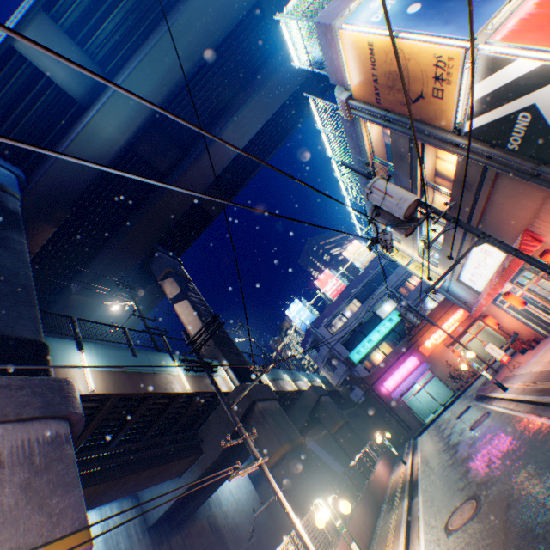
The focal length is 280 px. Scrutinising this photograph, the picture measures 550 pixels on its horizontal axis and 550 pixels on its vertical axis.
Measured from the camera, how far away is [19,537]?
5.28 metres

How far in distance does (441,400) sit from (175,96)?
1513 inches

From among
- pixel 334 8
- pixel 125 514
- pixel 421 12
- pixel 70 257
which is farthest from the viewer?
pixel 70 257

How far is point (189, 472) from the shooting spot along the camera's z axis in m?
16.4

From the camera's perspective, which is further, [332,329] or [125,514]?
[332,329]

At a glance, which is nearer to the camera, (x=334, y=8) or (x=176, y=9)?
(x=334, y=8)

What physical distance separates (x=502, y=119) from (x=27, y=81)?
22831 mm

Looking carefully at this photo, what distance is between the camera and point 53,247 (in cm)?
2150

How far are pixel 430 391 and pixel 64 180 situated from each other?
38.9m

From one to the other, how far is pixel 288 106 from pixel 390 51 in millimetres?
20414

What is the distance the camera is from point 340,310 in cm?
3559

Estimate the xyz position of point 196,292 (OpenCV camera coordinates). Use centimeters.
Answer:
(-709, 159, 2480)

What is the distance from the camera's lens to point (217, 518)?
20.1 m

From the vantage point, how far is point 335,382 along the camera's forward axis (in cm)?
3438

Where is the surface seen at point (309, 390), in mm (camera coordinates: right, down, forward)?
(3581, 11894, 28297)

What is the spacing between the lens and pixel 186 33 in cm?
1716

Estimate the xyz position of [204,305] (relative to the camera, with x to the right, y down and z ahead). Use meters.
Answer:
(-6.09, 2.62, 23.62)

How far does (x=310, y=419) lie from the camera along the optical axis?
94.0 ft

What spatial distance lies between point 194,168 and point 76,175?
27.0ft

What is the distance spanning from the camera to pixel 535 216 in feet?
30.7

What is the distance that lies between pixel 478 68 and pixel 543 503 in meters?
9.78

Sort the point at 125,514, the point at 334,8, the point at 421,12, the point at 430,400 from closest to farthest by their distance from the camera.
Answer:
the point at 421,12 < the point at 334,8 < the point at 125,514 < the point at 430,400

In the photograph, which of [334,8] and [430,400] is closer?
[334,8]
